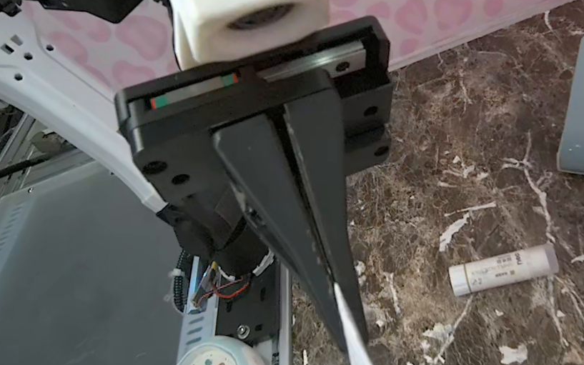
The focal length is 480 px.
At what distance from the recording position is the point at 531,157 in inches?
19.31

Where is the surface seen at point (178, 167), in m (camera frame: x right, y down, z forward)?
(-0.037, -0.006, 0.177)

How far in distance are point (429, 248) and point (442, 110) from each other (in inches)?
7.44

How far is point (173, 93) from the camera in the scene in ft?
0.57

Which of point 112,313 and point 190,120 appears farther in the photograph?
point 112,313

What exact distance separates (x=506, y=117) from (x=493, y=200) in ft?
0.37

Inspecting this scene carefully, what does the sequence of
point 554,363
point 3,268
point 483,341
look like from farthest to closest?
point 3,268, point 483,341, point 554,363

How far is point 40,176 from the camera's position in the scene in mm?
932

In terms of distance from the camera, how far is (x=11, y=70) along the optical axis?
429mm

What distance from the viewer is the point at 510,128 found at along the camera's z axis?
1.721 ft

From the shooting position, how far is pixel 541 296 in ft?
1.34

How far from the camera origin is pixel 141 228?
0.72m

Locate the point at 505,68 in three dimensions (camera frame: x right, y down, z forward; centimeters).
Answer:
(28.2, -14.0, 58.4)

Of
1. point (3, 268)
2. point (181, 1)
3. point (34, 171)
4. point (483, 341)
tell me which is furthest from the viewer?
point (34, 171)

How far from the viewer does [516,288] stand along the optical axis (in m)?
0.42

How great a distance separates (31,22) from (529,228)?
1.582ft

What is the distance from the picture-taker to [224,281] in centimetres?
56.9

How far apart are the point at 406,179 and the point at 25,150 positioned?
30.92 inches

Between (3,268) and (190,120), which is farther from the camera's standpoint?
(3,268)

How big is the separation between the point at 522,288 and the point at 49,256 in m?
0.65

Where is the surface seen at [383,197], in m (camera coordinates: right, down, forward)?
(0.110, 0.015, 0.556)

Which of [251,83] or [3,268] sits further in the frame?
[3,268]

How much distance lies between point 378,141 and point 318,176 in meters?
0.06
